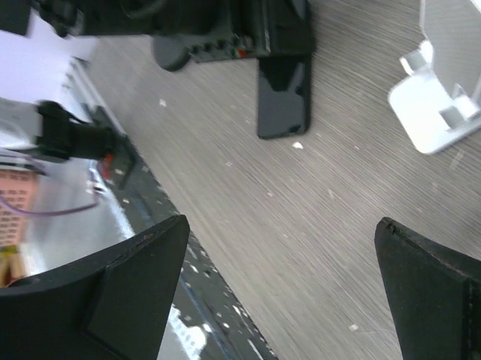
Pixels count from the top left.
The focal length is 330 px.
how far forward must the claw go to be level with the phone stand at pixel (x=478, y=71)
About 7.2 cm, forward only.
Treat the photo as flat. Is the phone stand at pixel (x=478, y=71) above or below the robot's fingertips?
The phone stand at pixel (x=478, y=71) appears above the robot's fingertips in the photo.
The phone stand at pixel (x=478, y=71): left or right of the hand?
Right, as far as I can tell.
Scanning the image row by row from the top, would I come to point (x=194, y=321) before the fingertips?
No.
